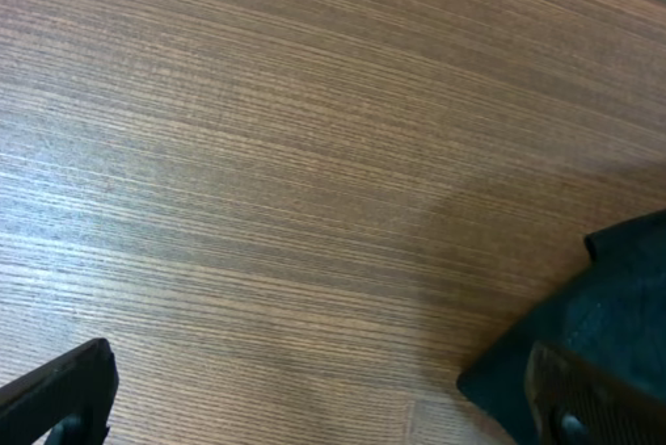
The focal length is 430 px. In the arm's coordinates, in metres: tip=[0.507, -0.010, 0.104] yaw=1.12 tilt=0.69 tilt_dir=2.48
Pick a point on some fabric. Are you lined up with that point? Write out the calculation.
Fabric: pixel (645, 314)
Going straight down, the gripper lands at: (280, 329)
Error right in the image: about 0.199 m
Error up in the image: about 0.009 m
Image right, in the arm's axes = (cos(yaw), sin(yaw)) = (cos(1.12), sin(1.12)) = (0.436, 0.900)
Image up, in the arm's axes = (-sin(yaw), cos(yaw)) = (-0.900, 0.436)
Move = error right * image right + error up * image up = 0.199 * (0.436, 0.900) + 0.009 * (-0.900, 0.436) = (0.079, 0.183) m
Target = tip + move = (0.507, -0.010) + (0.079, 0.183) = (0.586, 0.173) m
Distance to move = sqrt(0.079^2 + 0.183^2) = 0.199 m
Lined up (within 0.02 m)? 0.199 >= 0.02, so no
